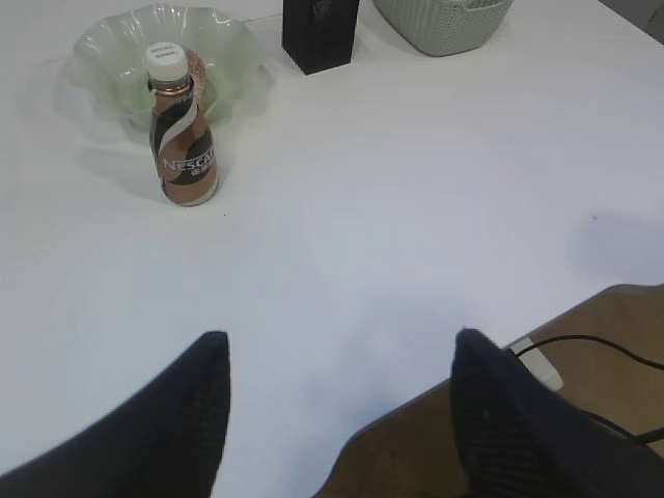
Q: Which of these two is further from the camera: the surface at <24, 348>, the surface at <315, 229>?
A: As for the surface at <24, 348> and the surface at <315, 229>, the farther away is the surface at <315, 229>.
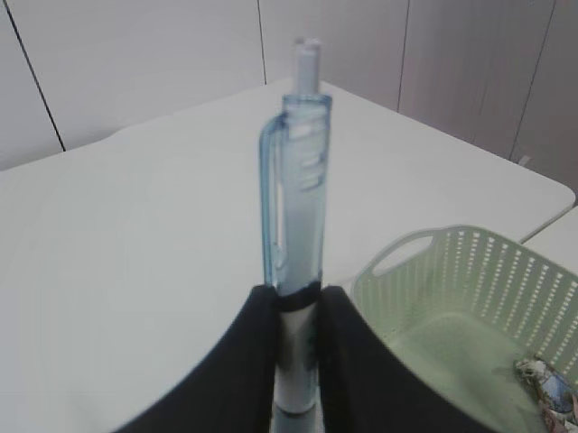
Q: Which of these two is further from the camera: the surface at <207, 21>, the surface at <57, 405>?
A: As for the surface at <207, 21> and the surface at <57, 405>, the farther away is the surface at <207, 21>.
